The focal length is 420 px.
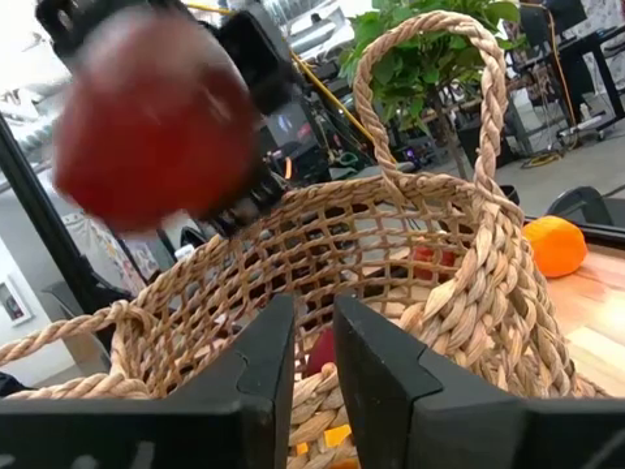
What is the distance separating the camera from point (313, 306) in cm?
43.0

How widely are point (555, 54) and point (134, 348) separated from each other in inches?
184.41

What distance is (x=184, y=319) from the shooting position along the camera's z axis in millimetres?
339

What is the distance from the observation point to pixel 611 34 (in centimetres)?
384.1

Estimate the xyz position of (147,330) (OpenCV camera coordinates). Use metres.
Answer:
(-0.120, 0.069, 0.295)

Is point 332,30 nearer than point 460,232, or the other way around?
point 460,232

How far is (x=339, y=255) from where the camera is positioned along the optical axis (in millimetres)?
415

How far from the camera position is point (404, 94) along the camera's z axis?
0.59 meters

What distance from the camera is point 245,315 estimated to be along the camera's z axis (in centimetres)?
38.6

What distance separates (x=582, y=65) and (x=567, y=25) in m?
0.39

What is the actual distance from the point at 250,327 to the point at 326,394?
0.09 meters

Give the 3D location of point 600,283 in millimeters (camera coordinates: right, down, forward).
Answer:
(318, 54, 490)

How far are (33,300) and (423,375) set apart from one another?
583.8cm

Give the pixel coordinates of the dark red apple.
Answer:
[158,124]

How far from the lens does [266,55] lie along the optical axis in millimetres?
284

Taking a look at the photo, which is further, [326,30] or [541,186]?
[326,30]

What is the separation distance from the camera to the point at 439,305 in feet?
0.58
